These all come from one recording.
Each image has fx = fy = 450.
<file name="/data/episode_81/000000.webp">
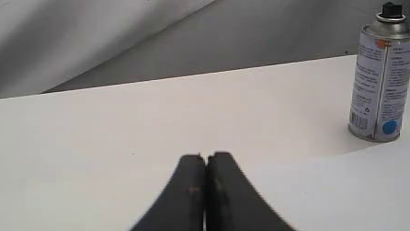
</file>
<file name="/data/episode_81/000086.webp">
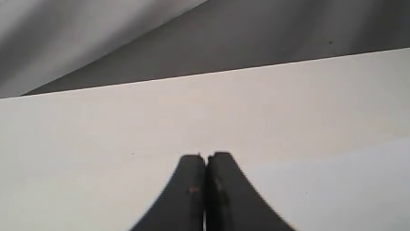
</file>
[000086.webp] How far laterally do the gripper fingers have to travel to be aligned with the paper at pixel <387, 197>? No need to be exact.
18 cm right, roughly.
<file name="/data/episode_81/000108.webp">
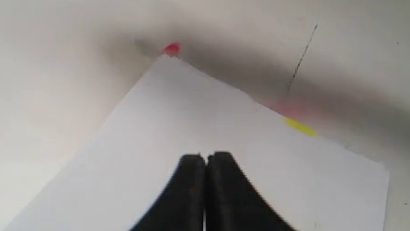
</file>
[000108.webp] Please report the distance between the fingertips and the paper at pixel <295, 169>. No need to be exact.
About 28 cm from the paper at pixel <295, 169>.
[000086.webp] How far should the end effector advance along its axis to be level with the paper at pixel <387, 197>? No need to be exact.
The paper at pixel <387, 197> is 28 cm ahead.
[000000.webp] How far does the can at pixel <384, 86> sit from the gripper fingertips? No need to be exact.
My estimate: 44 cm.
